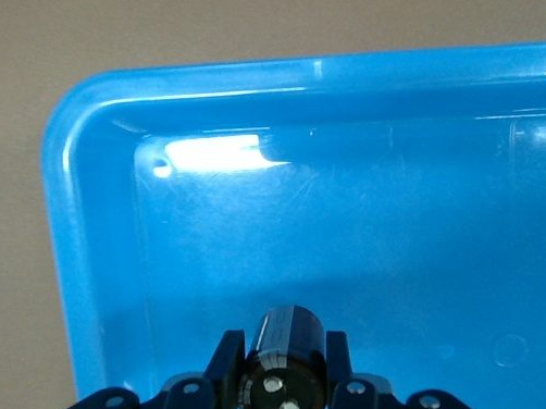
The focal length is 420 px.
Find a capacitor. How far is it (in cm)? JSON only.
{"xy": [283, 380], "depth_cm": 13.2}
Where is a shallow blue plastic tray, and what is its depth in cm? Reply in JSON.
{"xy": [450, 201], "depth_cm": 18.6}
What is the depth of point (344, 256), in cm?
19.3
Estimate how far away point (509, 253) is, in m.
0.19
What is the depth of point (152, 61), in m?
0.18
